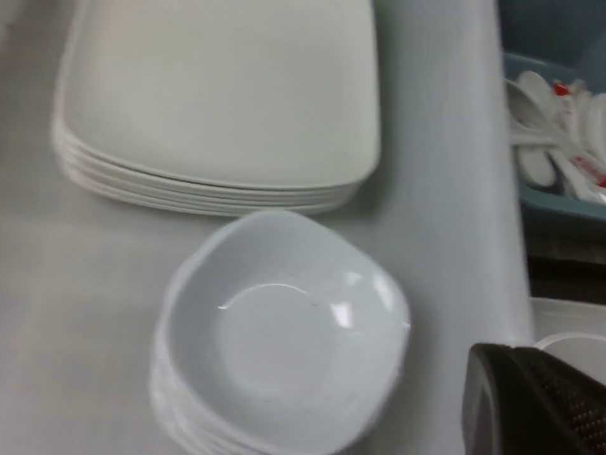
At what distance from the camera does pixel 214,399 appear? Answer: 27.5 centimetres.
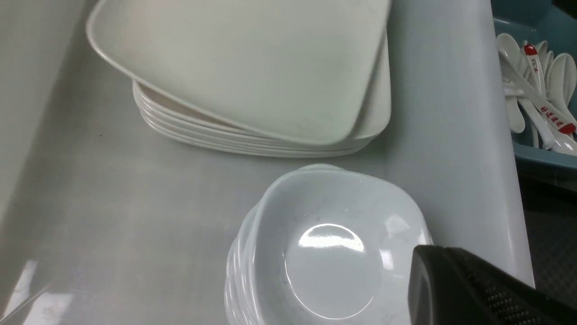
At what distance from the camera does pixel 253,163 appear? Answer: 40.0 centimetres.
